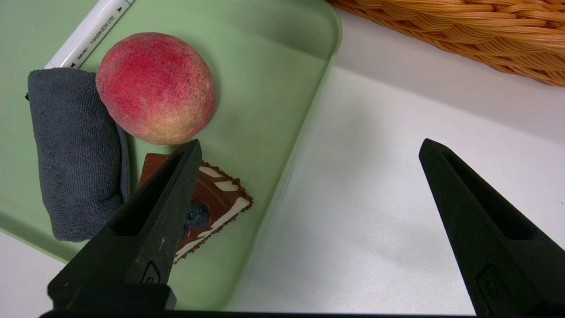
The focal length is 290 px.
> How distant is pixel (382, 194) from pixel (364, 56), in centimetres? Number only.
11.0
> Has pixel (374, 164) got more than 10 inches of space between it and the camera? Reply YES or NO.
NO.
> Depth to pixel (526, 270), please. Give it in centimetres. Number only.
6.0
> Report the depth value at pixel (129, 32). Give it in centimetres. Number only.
24.6
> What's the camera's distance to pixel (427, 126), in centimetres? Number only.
21.8
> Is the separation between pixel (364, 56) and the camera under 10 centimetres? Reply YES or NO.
NO.
